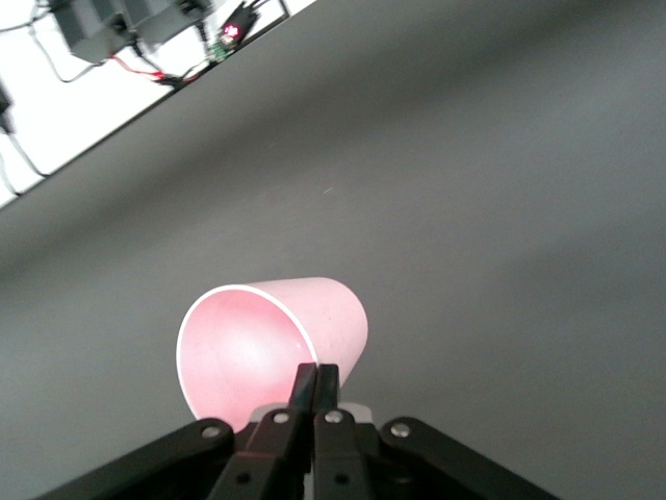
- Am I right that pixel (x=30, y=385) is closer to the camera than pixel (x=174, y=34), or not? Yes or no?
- no
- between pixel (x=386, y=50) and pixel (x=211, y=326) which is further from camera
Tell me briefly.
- Pixel (x=386, y=50) is the farther one.
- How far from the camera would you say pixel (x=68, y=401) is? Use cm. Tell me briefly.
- Maybe 74.7 cm.
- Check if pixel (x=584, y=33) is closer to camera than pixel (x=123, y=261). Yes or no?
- yes
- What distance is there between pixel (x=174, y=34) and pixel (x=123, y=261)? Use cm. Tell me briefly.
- I get 37.6 cm.
